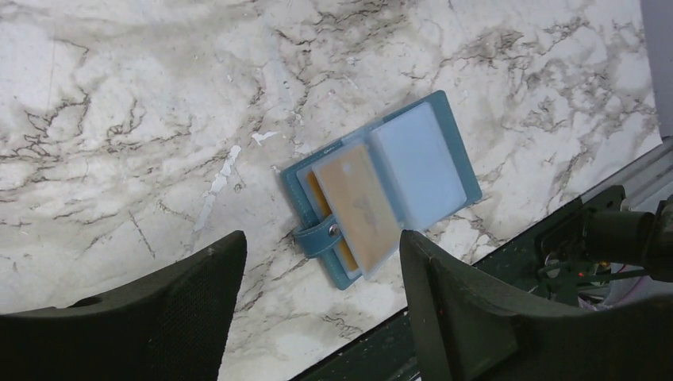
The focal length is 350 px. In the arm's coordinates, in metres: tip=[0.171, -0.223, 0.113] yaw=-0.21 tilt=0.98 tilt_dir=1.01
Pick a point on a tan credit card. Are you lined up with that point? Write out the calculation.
Tan credit card: pixel (351, 186)
Going straight down, the gripper lands at: (259, 224)
Error right in the picture ≈ 0.064 m
Error up in the picture ≈ 0.027 m
Picture right, in the arm's axes = (cos(yaw), sin(yaw)) = (cos(-0.21), sin(-0.21)) = (0.978, -0.208)
Picture up, in the arm's axes = (-sin(yaw), cos(yaw)) = (0.208, 0.978)
Move = error right · picture right + error up · picture up = 0.064 · (0.978, -0.208) + 0.027 · (0.208, 0.978) = (0.068, 0.013) m
Target = tip + move = (0.171, -0.223) + (0.068, 0.013) = (0.239, -0.210) m
Distance to move = √(0.068² + 0.013²) = 0.069 m
Lined up (within 0.02 m)? 0.069 ≥ 0.02, so no
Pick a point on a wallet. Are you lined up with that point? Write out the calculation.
Wallet: pixel (389, 178)
Going straight down, the gripper lands at: (259, 224)
Error right in the picture ≈ 0.100 m
Error up in the picture ≈ 0.034 m
Picture right, in the arm's axes = (cos(yaw), sin(yaw)) = (cos(-0.21), sin(-0.21)) = (0.978, -0.208)
Picture up, in the arm's axes = (-sin(yaw), cos(yaw)) = (0.208, 0.978)
Move = error right · picture right + error up · picture up = 0.100 · (0.978, -0.208) + 0.034 · (0.208, 0.978) = (0.105, 0.012) m
Target = tip + move = (0.171, -0.223) + (0.105, 0.012) = (0.276, -0.211) m
Distance to move = √(0.105² + 0.012²) = 0.106 m
Lined up (within 0.02 m)? 0.106 ≥ 0.02, so no
